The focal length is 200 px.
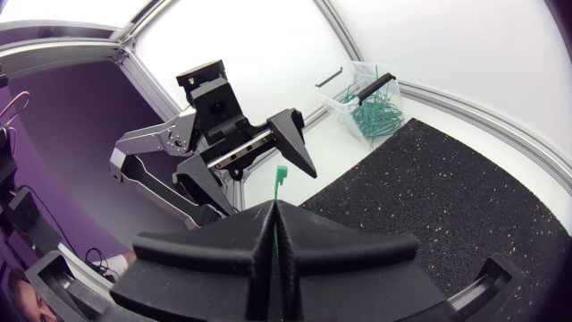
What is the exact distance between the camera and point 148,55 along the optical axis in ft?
2.022

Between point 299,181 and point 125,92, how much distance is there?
186.9cm

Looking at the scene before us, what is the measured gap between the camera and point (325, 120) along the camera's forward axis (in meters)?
0.802

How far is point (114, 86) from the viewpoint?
1.373 meters

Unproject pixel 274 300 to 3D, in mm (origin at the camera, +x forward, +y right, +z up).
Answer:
(338, -6, -311)

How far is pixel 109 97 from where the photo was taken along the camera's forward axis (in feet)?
4.234

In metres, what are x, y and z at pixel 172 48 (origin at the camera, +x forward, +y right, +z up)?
(0.629, -0.402, 0.390)

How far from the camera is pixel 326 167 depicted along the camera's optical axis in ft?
1.933

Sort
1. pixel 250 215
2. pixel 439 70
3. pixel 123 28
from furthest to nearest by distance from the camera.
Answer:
pixel 123 28 > pixel 439 70 > pixel 250 215

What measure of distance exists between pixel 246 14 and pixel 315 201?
0.681 m

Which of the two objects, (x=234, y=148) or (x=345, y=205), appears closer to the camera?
(x=234, y=148)

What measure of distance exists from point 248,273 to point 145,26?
2.885ft

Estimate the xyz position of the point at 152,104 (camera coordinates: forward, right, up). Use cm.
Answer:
(66.9, -48.7, 18.2)

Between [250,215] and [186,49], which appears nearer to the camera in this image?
[250,215]

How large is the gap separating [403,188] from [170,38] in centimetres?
87.7

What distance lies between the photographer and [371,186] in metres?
0.421

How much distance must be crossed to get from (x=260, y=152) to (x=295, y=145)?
0.199ft

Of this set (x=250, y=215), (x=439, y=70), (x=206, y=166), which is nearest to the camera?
(x=250, y=215)

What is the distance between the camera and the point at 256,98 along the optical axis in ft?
2.546

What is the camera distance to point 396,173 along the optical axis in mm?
397

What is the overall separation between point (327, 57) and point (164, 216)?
1.648m

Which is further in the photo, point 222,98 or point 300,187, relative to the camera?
point 300,187

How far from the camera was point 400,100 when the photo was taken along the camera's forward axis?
0.448 metres
